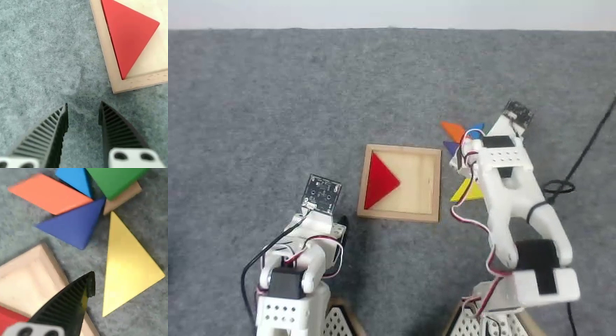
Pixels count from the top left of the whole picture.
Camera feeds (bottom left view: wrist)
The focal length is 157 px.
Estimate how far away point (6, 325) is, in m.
0.169
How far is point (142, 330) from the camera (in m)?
0.154
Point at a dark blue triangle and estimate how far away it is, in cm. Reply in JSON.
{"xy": [76, 224], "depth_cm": 13.1}
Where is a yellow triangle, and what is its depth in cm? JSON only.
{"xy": [126, 266], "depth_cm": 13.0}
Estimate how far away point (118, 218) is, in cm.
12.5
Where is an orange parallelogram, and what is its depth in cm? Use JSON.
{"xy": [49, 194], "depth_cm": 12.9}
